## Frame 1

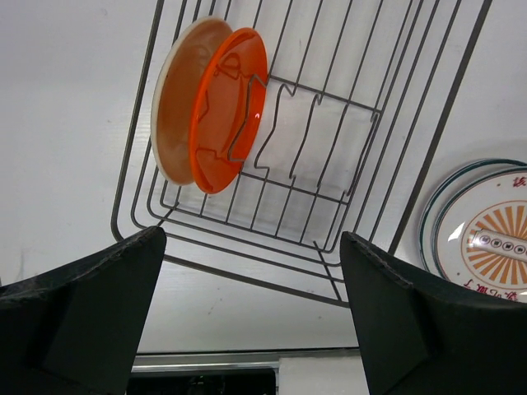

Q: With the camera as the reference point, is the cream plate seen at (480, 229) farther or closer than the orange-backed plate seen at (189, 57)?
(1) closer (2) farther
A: (2) farther
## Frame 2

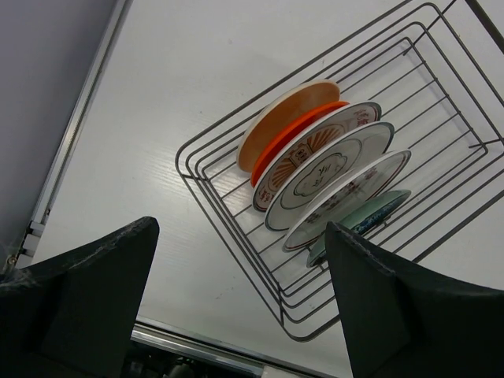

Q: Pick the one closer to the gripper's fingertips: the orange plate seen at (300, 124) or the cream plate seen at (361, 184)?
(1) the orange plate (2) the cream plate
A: (1) the orange plate
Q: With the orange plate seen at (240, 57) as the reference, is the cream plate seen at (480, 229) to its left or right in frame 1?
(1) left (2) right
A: (2) right
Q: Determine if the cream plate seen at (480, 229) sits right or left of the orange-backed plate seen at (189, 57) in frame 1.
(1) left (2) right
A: (2) right
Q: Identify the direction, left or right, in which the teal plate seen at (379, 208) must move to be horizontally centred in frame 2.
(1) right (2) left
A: (2) left
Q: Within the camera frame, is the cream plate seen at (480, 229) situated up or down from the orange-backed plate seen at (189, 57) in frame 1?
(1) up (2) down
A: (2) down
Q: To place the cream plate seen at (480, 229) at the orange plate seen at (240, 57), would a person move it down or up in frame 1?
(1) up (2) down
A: (1) up
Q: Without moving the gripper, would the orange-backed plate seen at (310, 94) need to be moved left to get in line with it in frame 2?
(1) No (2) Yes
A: (2) Yes
